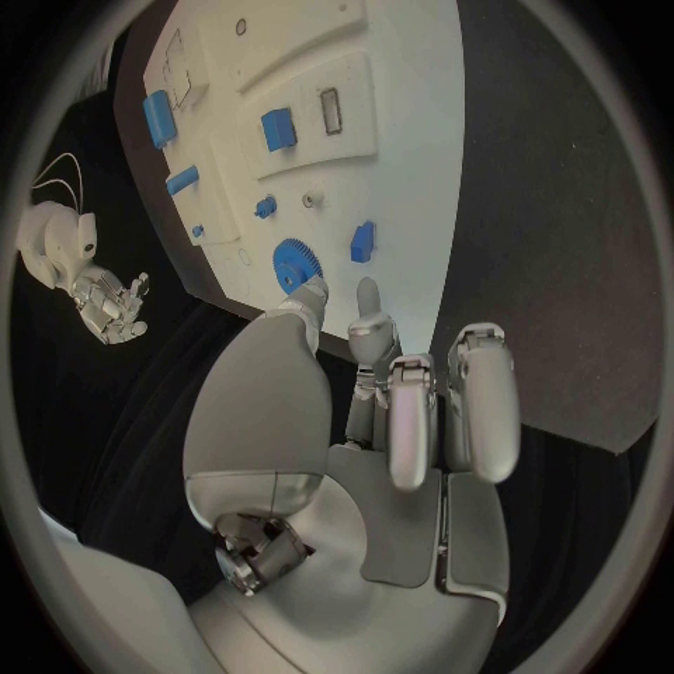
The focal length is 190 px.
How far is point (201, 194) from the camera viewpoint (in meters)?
0.186

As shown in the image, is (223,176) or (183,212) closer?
(223,176)

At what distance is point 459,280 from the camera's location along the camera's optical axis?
133 mm

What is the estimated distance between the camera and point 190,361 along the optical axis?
724mm

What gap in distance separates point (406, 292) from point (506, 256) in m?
0.087

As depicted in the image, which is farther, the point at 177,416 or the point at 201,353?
the point at 201,353

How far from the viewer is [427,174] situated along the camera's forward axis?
0.321 ft

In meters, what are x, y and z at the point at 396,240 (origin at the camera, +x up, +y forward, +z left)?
(0.060, 0.139, -0.044)

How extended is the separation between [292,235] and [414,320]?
0.141m

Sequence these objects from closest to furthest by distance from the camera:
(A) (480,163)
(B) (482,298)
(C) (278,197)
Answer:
(A) (480,163) → (B) (482,298) → (C) (278,197)

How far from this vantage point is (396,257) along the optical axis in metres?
0.148

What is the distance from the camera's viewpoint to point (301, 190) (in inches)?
5.80

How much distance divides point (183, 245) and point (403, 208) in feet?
1.656

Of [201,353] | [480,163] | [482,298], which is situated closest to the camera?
[480,163]

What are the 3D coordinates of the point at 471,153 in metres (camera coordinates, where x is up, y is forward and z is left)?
(0.086, 0.077, -0.076)

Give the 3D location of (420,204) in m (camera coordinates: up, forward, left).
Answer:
(0.072, 0.112, -0.054)

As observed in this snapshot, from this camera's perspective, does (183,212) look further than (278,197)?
Yes

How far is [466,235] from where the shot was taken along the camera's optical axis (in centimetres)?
11.0

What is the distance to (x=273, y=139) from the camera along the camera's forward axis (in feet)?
0.331

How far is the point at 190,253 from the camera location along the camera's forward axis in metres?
0.367

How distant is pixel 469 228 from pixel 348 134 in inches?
3.71

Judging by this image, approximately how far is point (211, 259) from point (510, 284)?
43.7 cm

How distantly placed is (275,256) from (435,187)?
164 millimetres
